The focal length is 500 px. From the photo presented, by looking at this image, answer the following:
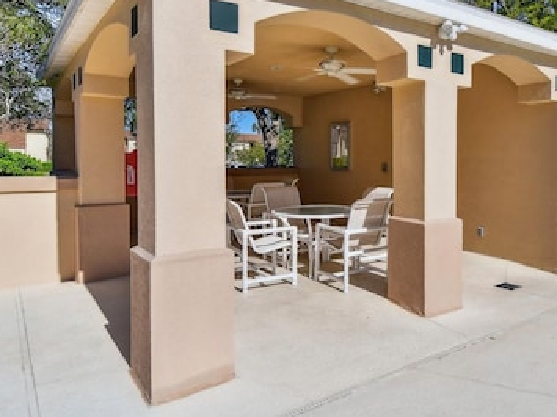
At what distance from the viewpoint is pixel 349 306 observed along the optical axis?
5.28 metres

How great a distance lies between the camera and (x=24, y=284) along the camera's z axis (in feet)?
22.0

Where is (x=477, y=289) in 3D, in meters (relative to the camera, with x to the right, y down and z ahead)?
(2.39, 0.98, 5.74)

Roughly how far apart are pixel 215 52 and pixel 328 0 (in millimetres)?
1212

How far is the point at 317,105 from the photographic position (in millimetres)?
10839

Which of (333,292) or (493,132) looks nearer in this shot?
(333,292)

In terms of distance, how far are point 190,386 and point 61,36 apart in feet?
14.5

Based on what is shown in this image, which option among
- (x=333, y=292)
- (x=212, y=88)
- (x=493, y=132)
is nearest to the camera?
(x=212, y=88)

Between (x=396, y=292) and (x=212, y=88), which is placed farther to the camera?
(x=396, y=292)

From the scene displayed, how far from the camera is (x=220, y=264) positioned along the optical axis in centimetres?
365

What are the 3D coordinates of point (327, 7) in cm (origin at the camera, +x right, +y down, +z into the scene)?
(41, -171, 407)

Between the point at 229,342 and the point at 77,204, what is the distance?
12.6 feet

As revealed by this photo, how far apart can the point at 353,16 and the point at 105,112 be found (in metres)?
3.65

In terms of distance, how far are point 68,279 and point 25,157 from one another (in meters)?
11.3

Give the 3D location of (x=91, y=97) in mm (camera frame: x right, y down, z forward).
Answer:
(-2213, -1362, 6412)

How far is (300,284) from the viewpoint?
6183 mm

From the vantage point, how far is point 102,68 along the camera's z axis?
6.08m

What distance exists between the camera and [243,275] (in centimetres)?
594

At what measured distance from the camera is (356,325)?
4746mm

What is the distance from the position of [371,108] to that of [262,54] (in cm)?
287

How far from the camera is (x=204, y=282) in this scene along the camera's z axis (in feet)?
11.9

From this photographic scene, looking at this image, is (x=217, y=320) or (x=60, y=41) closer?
(x=217, y=320)

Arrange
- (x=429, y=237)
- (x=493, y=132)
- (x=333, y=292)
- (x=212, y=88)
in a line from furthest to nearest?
1. (x=493, y=132)
2. (x=333, y=292)
3. (x=429, y=237)
4. (x=212, y=88)
